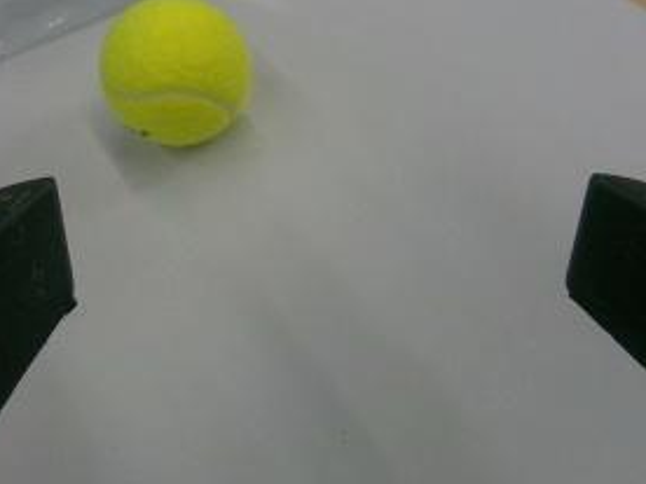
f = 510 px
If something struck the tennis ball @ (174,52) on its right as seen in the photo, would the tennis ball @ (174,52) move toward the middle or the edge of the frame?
The edge.

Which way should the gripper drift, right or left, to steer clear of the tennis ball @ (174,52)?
Right.

